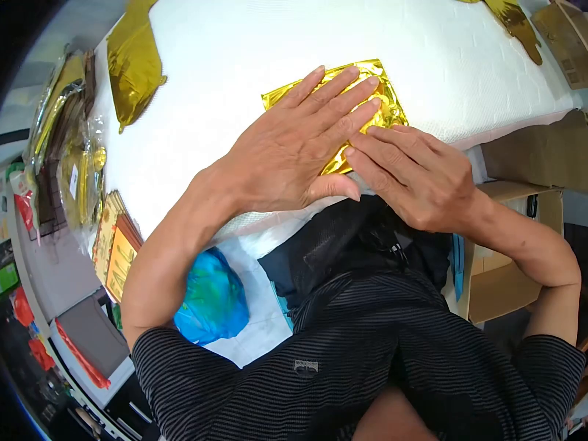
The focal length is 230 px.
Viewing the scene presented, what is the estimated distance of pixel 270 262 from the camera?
1.556 feet

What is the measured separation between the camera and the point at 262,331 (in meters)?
1.049

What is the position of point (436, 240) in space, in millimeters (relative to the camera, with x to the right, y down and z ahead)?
(292, 39, 399)

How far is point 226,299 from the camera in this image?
90.5 cm

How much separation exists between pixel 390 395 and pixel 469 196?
194mm

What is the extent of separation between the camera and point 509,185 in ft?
1.998

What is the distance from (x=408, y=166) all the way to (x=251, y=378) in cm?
25.8

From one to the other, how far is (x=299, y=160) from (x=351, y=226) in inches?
9.19

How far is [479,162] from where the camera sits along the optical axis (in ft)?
2.222

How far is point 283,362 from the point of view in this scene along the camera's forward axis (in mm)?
219

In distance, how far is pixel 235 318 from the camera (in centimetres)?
93.8

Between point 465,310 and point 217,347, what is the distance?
1.257 metres

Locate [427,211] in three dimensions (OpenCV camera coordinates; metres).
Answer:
(0.107, -0.009, 0.161)

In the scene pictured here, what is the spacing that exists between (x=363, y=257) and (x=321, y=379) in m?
0.241

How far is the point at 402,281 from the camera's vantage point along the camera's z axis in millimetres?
322

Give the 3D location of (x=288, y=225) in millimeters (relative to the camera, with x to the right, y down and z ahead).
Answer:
(-10, 10, 447)

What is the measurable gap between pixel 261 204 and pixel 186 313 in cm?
96.9

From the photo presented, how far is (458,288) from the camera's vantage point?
499 mm
